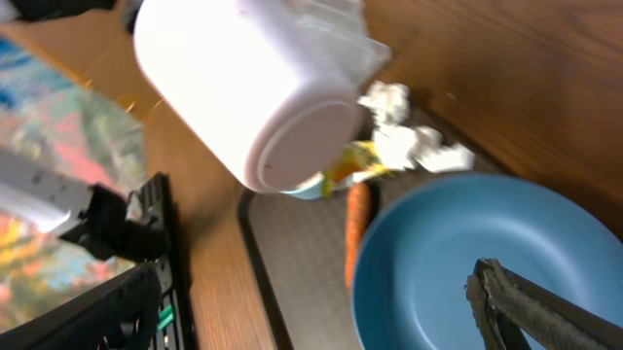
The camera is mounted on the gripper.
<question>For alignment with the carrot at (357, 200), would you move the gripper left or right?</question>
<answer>Right.</answer>
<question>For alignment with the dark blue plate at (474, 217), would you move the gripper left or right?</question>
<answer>Right.</answer>
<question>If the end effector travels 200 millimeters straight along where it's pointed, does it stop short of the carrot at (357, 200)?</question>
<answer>Yes.</answer>
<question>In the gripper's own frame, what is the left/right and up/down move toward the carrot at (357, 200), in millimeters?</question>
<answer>Right: 55 millimeters / down: 109 millimeters.</answer>
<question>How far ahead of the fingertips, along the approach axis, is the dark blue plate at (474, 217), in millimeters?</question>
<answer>Roughly 183 millimeters.</answer>
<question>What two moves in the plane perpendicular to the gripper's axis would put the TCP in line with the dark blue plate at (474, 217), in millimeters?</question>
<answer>Right: 156 millimeters / down: 90 millimeters.</answer>
